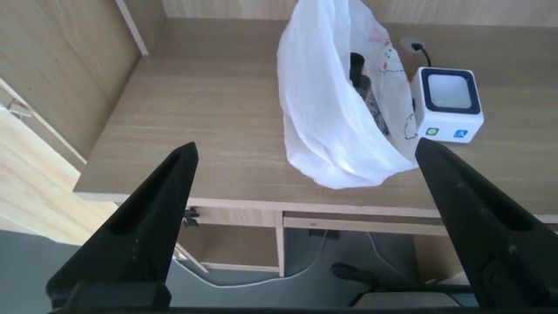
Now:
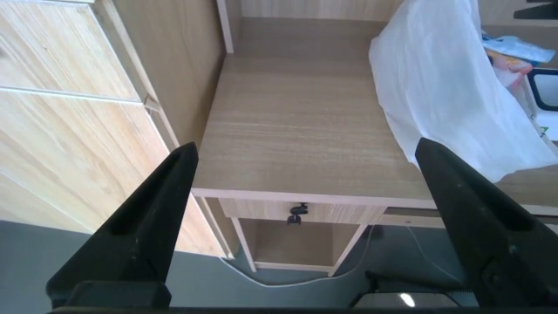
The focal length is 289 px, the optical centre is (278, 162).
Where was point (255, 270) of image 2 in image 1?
[206, 271]
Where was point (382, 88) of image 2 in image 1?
[282, 90]
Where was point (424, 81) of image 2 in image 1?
[300, 83]
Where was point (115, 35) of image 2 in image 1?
out of view
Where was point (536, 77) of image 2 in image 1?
[431, 77]
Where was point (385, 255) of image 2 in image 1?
[339, 256]
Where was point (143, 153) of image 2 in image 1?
[37, 159]
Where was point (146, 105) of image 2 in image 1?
[12, 111]
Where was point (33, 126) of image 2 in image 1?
out of view
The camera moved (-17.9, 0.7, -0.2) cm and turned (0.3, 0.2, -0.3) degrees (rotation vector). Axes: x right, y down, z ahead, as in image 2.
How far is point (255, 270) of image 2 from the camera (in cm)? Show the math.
In image 1: (206, 271)
Lens distortion: small
Corrected for the turn = (206, 271) rotated by (-0.3, -0.2, 0.3) degrees = (204, 272)
Shift in x = 204 - 255 = -51 px
Pixels from centre = 204 - 278 = -74 px
Depth = (focal length × move right - pixels from centre × move ahead) / shift = (289 × (-17.9) - (-74) × (-0.2)) / (-51) = (-5173.1 - 14.8) / (-51) = -5187.9 / (-51) = 101.7 cm
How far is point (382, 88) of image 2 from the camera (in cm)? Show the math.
In image 1: (282, 90)
Lens distortion: small
Corrected for the turn = (282, 90) rotated by (-0.3, -0.2, 0.3) degrees = (281, 92)
Shift in x = 281 - 382 = -101 px
Pixels from centre = 281 - 278 = 3 px
Depth = (focal length × move right - pixels from centre × move ahead) / shift = (289 × (-17.9) - 3 × (-0.2)) / (-101) = (-5173.1 - (-0.6)) / (-101) = -5172.5 / (-101) = 51.2 cm
